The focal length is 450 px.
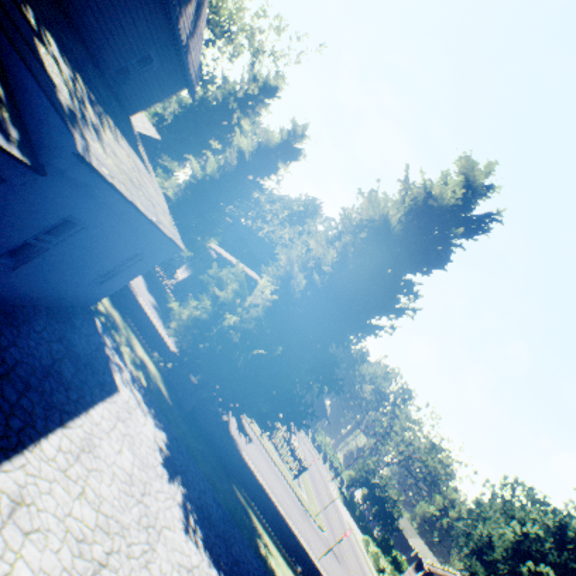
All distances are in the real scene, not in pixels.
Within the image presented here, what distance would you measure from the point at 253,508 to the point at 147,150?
4428 cm

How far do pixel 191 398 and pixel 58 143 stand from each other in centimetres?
1357

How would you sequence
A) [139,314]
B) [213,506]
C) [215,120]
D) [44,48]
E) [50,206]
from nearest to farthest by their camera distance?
[44,48] → [50,206] → [213,506] → [139,314] → [215,120]

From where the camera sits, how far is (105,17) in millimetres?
10970

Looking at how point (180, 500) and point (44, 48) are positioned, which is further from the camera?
point (180, 500)

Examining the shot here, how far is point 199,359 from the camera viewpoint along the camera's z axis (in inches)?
689

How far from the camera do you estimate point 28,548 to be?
6890 millimetres

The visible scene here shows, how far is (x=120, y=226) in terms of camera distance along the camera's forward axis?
32.9 feet

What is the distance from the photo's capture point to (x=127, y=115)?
15.1 meters

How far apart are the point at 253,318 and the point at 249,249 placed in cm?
3227

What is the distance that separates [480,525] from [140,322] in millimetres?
36740

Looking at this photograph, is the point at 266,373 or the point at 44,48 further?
the point at 266,373

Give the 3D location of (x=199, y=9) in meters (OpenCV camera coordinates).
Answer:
(-3.12, -9.94, 15.20)

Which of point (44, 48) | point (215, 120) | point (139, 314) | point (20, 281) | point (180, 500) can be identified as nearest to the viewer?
point (44, 48)

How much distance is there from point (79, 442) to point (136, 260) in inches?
222

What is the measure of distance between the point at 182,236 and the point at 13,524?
28.5m

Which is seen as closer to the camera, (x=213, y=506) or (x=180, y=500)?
(x=180, y=500)

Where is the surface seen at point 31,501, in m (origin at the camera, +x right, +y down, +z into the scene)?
(-3.70, 3.05, 7.48)

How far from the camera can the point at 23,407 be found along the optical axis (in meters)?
8.71

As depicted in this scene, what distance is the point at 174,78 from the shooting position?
15.3 m

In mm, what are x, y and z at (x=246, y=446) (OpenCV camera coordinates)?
(-2056, 8203, 25657)

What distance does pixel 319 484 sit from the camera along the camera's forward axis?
50361mm

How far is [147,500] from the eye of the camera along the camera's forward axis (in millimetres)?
11025
